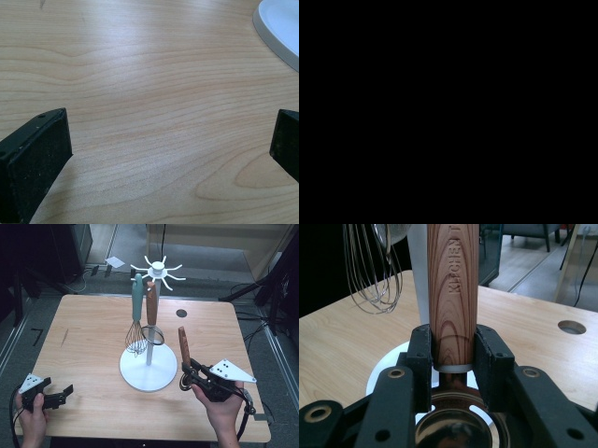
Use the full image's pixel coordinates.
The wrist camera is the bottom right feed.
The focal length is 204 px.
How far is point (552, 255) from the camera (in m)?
2.716
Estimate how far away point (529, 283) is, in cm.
209.8
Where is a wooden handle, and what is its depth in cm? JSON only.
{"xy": [452, 294], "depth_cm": 9.5}
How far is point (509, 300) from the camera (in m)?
0.505
